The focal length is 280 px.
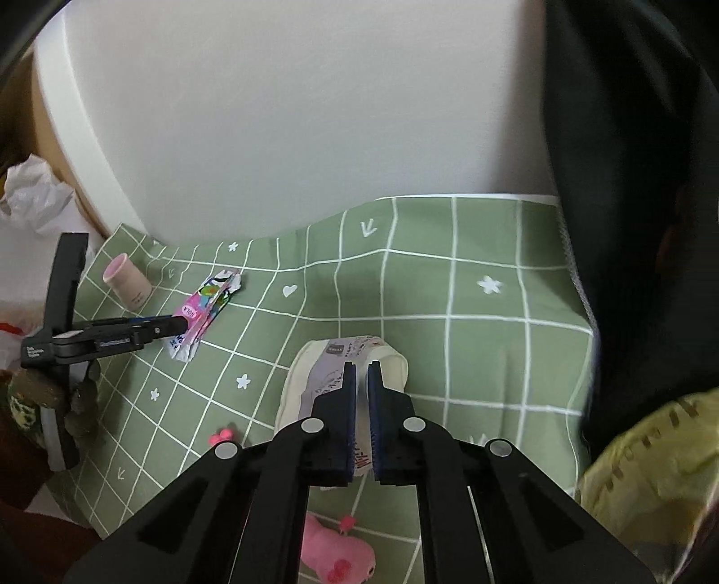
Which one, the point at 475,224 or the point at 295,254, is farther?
the point at 295,254

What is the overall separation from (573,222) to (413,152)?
11.8 cm

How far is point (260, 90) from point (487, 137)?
168 millimetres

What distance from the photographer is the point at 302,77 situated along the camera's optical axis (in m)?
0.142

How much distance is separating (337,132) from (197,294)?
0.718 feet

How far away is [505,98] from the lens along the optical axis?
0.120 meters

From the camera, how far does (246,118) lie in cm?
17.6

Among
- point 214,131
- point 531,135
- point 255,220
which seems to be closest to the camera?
point 531,135

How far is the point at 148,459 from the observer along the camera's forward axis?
17.8 cm

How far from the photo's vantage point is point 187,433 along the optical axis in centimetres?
19.4

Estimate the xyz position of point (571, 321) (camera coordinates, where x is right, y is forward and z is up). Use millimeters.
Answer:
(124, 127, -11)

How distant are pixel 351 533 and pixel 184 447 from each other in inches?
6.35

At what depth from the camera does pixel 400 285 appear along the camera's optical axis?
19.1cm

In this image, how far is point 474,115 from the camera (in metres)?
0.138

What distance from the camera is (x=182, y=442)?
0.189 metres

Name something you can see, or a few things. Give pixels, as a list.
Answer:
- squashed paper cup (315, 382)

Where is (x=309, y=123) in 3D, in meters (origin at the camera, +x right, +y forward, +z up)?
(-0.036, 0.173, 0.133)

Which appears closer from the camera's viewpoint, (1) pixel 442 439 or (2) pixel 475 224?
(1) pixel 442 439
